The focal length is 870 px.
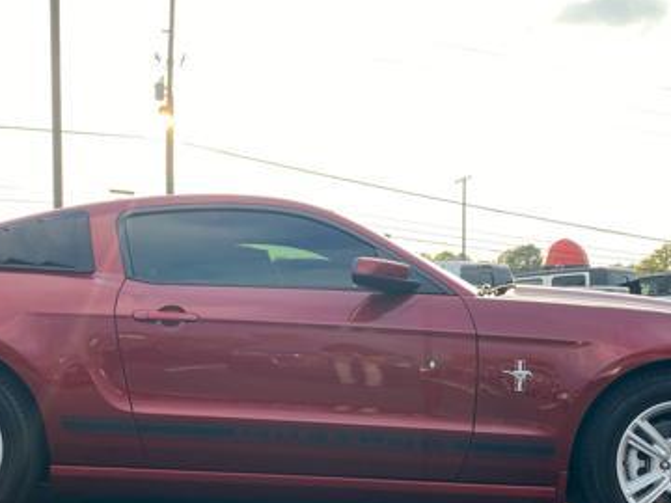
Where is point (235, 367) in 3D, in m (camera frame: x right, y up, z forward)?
(-0.42, -0.49, 3.62)

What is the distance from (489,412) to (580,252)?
25951 mm

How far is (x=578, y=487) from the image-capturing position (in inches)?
145

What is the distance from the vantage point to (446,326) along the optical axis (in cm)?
367

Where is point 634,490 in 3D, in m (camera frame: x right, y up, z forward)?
(1.21, -0.97, 3.61)

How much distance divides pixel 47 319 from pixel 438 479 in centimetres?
179

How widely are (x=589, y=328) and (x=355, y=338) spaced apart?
3.22 ft

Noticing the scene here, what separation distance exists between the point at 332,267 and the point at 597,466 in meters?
1.36

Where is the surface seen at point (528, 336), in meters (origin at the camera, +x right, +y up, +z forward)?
(0.80, -0.35, 3.67)

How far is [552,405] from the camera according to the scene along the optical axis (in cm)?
362

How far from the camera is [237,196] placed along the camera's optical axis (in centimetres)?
400

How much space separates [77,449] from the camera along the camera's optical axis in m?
3.67

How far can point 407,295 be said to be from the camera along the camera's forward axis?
372 centimetres

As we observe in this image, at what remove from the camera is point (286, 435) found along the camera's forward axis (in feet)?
11.8

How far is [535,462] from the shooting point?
3607mm

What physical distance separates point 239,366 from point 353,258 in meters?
0.69

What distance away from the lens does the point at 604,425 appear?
11.9 ft

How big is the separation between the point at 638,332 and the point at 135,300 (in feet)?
6.97
